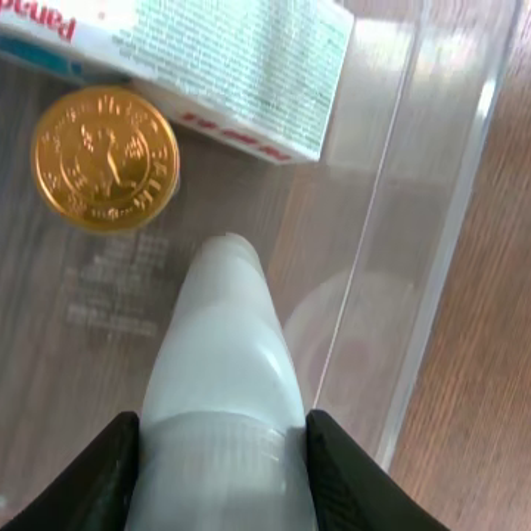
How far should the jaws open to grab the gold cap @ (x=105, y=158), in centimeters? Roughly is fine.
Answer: 4 centimeters
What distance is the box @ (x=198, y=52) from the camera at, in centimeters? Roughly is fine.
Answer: 13 centimeters
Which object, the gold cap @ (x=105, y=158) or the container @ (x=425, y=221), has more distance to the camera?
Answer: The container
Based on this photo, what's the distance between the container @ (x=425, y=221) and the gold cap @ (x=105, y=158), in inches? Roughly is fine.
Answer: 5 inches
